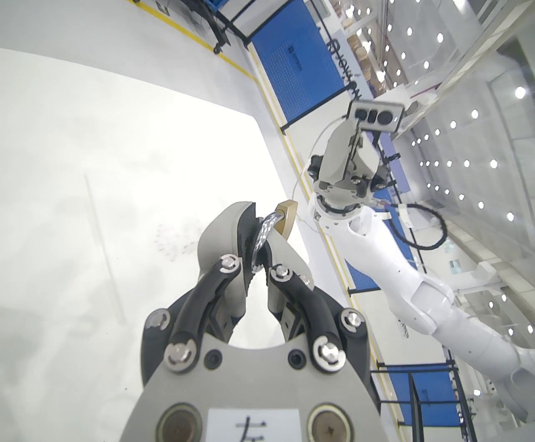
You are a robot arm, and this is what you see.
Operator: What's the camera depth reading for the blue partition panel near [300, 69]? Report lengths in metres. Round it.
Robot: 2.89 m.
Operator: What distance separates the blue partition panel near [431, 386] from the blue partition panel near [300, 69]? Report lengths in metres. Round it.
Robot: 6.28 m.
